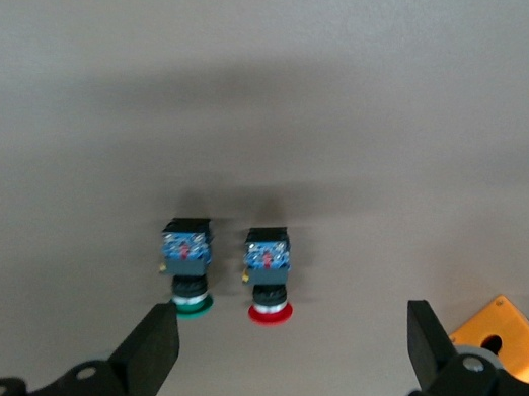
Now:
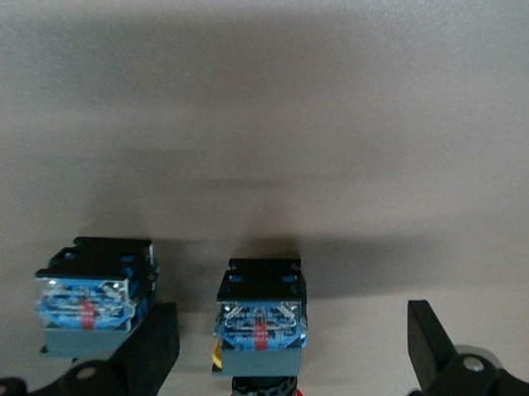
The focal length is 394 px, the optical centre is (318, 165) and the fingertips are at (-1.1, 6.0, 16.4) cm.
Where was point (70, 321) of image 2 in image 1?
[176, 255]
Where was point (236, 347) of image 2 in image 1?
[255, 268]
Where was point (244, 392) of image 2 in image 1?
[259, 292]
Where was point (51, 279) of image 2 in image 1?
[168, 233]
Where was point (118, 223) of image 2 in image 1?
[194, 209]
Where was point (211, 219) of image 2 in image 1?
[241, 206]
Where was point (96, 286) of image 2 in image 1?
[189, 236]
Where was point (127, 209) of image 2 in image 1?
[198, 202]
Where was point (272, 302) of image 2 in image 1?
[272, 242]
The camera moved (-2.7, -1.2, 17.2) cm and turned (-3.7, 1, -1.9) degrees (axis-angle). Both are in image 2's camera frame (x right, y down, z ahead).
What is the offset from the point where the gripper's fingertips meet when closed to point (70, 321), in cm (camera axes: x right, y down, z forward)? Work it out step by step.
Match in image 1: (176, 255)
Lens distortion: small
With the camera's turn undone = (176, 255) rotated by (3.7, -1, 1.9) degrees = (167, 224)
Shift in x = 167 − 70 = 97 px
Pixels from centre = 167 − 318 = -151 px
Depth = (focal length × move right − pixels from centre × move ahead) / shift = (394 × (-2.7) − (-151) × 17.2) / 97 = (-1063.8 − (-2597.2)) / 97 = 1533.4 / 97 = 15.8 cm
Right of the camera ≈ -10.1 cm
Down from the camera ≈ 6.4 cm
Offset = (right, down, depth) − fingertips = (-10.1, 6.4, 15.8) − (-1.1, 6.0, 16.4) = (-9.0, 0.4, -0.6) cm
Between the fingers? no
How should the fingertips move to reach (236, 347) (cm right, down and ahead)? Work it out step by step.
Match in image 1: (255, 268)
Lens distortion: small
With the camera's turn undone = (255, 268) rotated by (3.7, -1, 1.9) degrees = (246, 239)
Shift in y = 239 − 347 = -108 px
Pixels from centre = 239 − 165 = 74 px
Depth = (focal length × move down − pixels from centre × move ahead) / shift = (394 × (-1.2) − 74 × 17.2) / (-108) = (-472.8 − 1272.8) / (-108) = -1745.6 / (-108) = 16.2 cm
Right of the camera = (x − centre x) × depth / focal length = (236 − 318) × 16.2 / 394 = -3.4 cm
Down from the camera = (y − centre y) × depth / focal length = (347 − 165) × 16.2 / 394 = 7.5 cm
Offset = (right, down, depth) − fingertips = (-3.4, 7.5, 16.2) − (-1.1, 6.0, 16.4) = (-2.3, 1.5, -0.2) cm
Between the fingers? maybe
